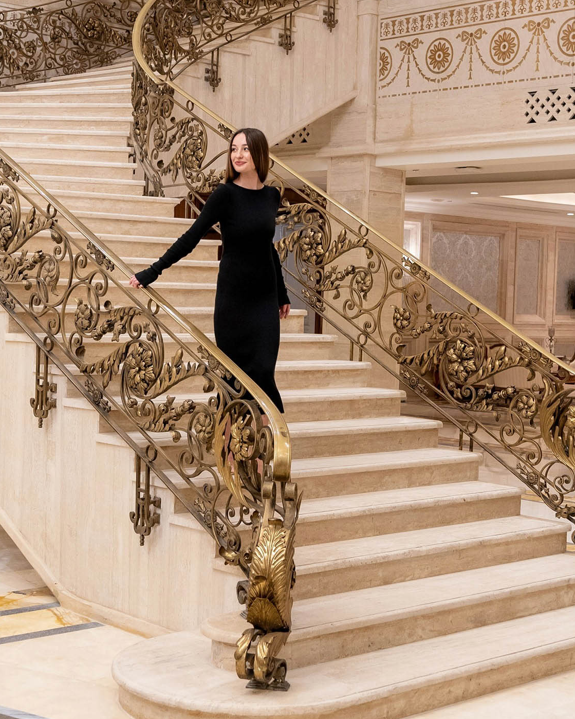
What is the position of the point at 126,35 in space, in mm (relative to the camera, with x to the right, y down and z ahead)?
(-1824, -3668, 11754)

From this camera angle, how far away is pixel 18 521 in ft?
16.5

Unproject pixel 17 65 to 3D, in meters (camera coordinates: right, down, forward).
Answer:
(-2.84, -3.10, 10.93)

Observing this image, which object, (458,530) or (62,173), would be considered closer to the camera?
(458,530)

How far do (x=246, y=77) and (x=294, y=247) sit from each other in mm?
3972

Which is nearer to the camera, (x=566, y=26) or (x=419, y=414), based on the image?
(x=566, y=26)

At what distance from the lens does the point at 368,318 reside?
368 inches

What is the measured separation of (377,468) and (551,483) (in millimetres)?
889

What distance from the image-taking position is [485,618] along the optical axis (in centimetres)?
440

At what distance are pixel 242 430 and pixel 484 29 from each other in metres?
6.65

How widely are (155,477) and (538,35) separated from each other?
6.22 meters

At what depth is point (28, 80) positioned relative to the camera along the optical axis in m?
10.9

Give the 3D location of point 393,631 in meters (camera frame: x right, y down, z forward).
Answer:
(0.40, 1.02, 4.06)

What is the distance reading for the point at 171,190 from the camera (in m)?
9.88

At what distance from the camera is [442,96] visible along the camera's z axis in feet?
31.5

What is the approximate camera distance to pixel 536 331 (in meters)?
18.2

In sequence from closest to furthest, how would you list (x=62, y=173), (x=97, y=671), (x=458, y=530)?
(x=97, y=671) < (x=458, y=530) < (x=62, y=173)

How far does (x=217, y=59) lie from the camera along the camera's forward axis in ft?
30.7

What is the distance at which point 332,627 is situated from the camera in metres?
3.84

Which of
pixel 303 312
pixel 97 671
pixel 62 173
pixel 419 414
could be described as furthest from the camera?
pixel 419 414

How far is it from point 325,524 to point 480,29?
625 cm

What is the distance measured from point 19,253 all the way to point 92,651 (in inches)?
91.6
